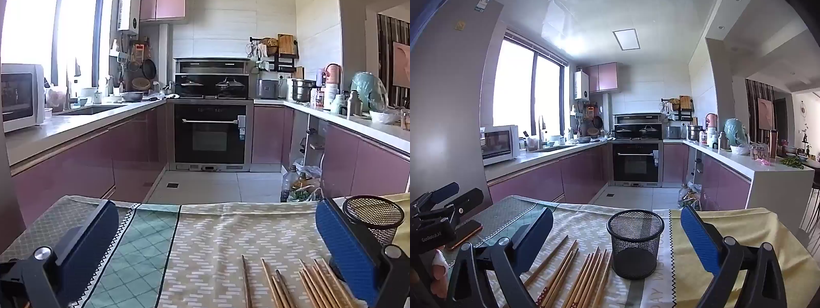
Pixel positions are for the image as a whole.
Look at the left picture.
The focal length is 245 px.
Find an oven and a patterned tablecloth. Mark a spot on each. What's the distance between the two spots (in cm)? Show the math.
Oven: at (210, 136), depth ~ 257.6 cm
Patterned tablecloth: at (198, 256), depth ~ 31.6 cm
Offset in the image plane ~ 12.2 cm
Depth offset = 257.6 - 31.6 = 226.0 cm
Distance = sqrt(offset in the image plane**2 + depth offset**2) = sqrt(12.2**2 + 226.0**2) = 226.3 cm
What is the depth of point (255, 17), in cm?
285.3
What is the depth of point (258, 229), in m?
0.388
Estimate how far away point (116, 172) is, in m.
1.241
